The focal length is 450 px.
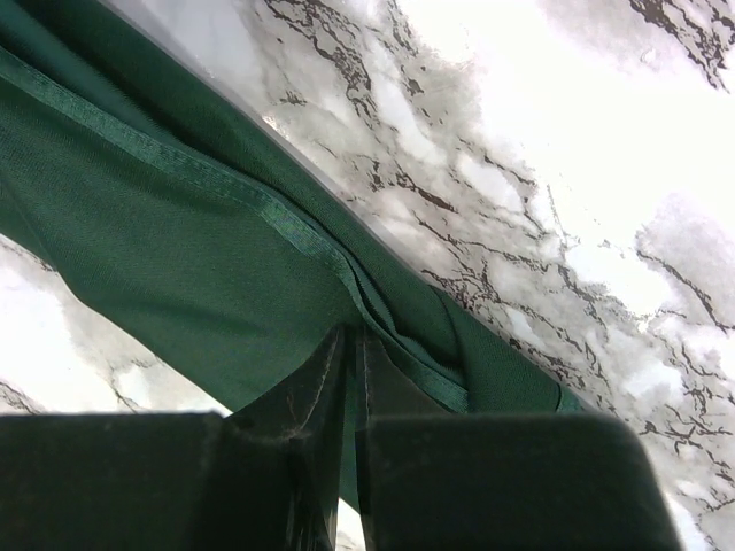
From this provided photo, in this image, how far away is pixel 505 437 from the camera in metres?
0.03

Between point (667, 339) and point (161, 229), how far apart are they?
0.535 ft

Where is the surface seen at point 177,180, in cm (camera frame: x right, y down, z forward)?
(-5.9, -3.0, 13.7)

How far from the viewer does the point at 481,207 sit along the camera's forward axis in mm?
135

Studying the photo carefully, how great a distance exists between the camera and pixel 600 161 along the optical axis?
12.4 cm

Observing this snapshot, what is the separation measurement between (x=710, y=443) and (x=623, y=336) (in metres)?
0.05

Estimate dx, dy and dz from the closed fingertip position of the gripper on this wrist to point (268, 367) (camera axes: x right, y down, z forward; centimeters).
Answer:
(-3.0, 1.2, 0.9)

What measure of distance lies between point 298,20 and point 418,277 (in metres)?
0.08

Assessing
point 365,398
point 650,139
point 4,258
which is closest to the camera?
point 365,398

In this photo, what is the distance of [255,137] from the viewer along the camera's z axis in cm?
13.4

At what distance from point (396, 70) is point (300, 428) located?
100 millimetres

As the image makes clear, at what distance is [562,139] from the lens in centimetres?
12.4

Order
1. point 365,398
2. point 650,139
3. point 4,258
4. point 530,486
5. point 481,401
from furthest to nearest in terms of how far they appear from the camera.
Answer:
point 4,258, point 481,401, point 650,139, point 365,398, point 530,486

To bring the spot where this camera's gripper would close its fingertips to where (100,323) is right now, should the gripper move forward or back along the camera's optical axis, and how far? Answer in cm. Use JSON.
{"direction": "forward", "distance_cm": 2.8}

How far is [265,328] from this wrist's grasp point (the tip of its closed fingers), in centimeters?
2.9

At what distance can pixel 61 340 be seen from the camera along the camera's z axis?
0.18 metres

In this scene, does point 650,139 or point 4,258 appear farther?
point 4,258

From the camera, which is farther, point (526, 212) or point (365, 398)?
point (526, 212)

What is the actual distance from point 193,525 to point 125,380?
173 mm

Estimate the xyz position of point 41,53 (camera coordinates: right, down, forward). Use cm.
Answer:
(-9.8, -6.7, 13.3)

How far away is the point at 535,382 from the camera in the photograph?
0.468ft

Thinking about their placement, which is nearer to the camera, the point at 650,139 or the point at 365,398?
the point at 365,398

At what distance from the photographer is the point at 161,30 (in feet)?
0.44

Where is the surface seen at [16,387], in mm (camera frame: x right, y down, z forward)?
(-158, 49, 198)

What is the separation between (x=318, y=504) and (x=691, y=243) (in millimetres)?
122

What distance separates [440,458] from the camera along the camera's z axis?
0.03 metres

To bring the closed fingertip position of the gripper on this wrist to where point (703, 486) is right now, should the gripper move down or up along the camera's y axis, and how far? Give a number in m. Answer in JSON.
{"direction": "down", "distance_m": 0.052}
